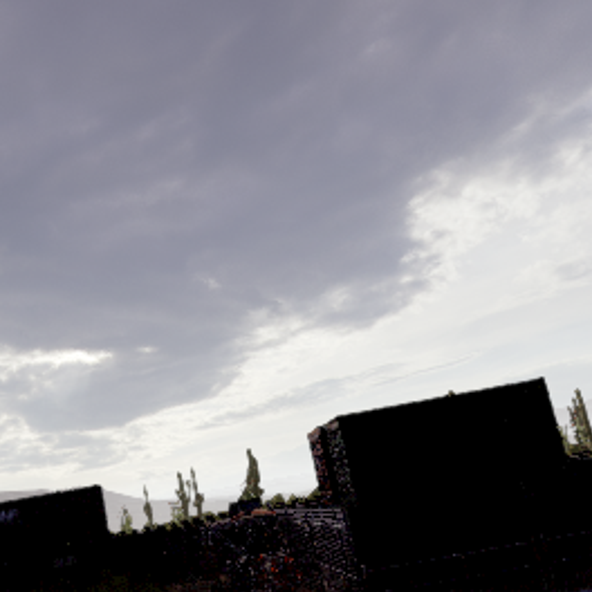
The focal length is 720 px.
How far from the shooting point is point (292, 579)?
70.6 feet

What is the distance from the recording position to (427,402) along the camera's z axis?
22217mm

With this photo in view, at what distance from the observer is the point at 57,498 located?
1243 inches

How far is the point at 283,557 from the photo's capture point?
22.0 m

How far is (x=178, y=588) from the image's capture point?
2958cm
